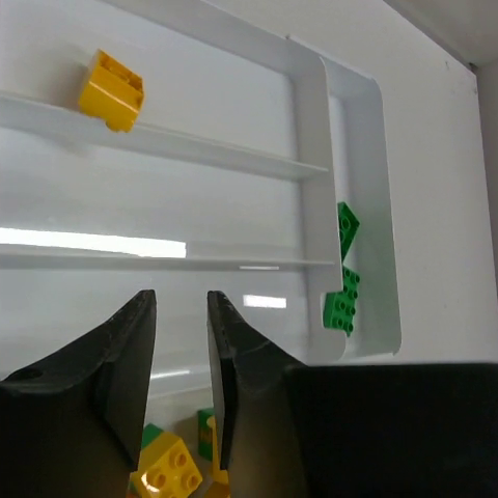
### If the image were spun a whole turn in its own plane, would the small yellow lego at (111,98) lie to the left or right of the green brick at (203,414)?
Left

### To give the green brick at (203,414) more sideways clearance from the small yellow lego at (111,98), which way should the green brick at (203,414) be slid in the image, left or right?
Right

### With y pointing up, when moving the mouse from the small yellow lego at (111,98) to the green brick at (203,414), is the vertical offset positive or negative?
Negative

